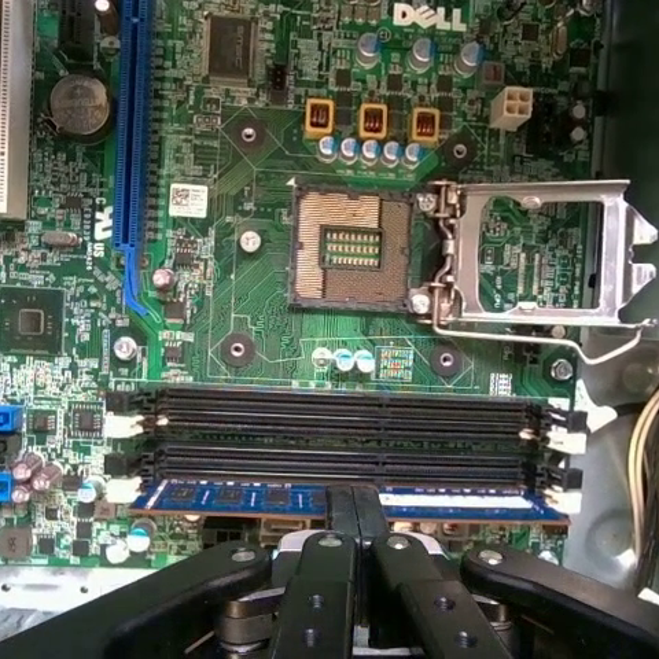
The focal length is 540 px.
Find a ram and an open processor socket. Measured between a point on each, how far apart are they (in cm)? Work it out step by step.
Ram: pixel (231, 497), depth ≈ 17.6 cm
Open processor socket: pixel (348, 247), depth ≈ 19.2 cm
Offset in the image plane ≈ 9.2 cm
Depth offset = 19.2 - 17.6 = 1.6 cm
Distance = √(offset in the image plane² + depth offset²) = √(9.2² + 1.6²) = 9.3 cm
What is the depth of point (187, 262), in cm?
19.0
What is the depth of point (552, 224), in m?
0.20
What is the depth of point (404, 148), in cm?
18.9
